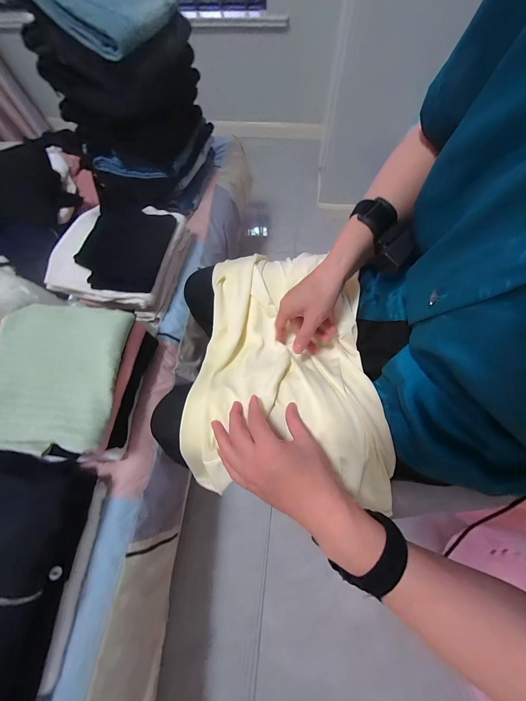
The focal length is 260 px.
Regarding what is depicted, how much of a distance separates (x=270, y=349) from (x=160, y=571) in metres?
0.482

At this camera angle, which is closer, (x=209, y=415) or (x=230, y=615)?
(x=209, y=415)

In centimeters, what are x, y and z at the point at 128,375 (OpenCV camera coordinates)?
(-24.9, 4.6, 47.4)

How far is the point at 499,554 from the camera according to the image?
640mm

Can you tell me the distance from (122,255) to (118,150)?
297 millimetres

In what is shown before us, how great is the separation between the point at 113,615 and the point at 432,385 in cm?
57.1

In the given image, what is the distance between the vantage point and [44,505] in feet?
1.248

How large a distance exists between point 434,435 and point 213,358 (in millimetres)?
308

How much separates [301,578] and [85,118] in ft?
4.117

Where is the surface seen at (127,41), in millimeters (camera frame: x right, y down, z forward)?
(-256, -584, 487)

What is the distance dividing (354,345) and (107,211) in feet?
2.151

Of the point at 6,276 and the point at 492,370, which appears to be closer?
the point at 492,370

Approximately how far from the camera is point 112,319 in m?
0.457

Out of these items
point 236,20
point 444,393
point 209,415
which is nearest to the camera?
point 444,393

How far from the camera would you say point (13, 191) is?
2.365 ft

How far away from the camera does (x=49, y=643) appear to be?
14.25 inches

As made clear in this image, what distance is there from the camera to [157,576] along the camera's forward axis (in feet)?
1.592

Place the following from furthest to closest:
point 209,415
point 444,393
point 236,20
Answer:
point 236,20, point 209,415, point 444,393

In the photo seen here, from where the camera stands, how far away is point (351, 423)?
0.319 metres

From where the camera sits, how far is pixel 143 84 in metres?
0.562

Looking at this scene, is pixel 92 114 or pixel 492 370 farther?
pixel 92 114

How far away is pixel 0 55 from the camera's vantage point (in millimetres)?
1482

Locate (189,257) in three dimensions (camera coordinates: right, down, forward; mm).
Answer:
(-193, -246, 678)
